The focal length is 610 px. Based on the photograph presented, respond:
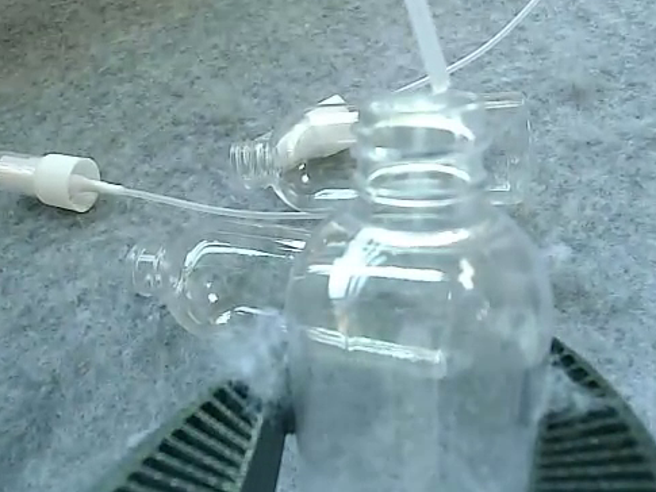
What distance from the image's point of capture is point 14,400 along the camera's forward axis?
20.6cm

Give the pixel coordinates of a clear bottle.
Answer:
[415, 334]

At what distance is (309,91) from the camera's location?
301 mm

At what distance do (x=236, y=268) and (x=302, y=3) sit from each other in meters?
0.193

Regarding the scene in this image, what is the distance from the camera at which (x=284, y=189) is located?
0.258 m

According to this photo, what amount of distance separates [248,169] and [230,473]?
0.607ft

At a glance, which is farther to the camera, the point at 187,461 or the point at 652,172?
the point at 652,172

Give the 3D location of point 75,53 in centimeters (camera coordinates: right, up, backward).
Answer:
(-14.1, 10.7, -34.6)

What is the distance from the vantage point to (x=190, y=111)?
11.82 inches

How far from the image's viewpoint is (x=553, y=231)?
0.754 feet

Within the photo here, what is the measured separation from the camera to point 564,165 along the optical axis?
0.824 feet

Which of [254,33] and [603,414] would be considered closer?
[603,414]

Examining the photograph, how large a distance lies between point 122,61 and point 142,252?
0.467 ft

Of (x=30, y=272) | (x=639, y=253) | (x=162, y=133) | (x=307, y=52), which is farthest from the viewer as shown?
(x=307, y=52)

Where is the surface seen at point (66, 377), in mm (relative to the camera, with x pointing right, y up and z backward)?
(-90, -46, -210)

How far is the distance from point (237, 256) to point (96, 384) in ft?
0.223

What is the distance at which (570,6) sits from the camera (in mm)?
326

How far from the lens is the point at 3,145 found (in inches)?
11.77
